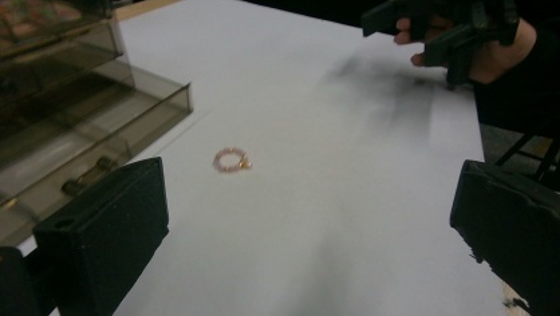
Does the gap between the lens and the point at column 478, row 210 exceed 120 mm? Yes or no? No.
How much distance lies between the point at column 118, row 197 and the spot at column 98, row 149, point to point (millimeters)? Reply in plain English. The 3D distance between the point at column 118, row 197 and the spot at column 98, row 149 comes to 152 mm.
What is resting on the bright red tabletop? The tabletop is white rather than red, and a small beaded ring-shaped item, resembling a bracelet, rests on it.
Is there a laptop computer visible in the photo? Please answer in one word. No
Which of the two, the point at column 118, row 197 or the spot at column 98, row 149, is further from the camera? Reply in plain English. Between the point at column 118, row 197 and the spot at column 98, row 149, the one lying at greater depth is the spot at column 98, row 149.
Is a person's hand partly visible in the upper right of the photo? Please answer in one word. Yes
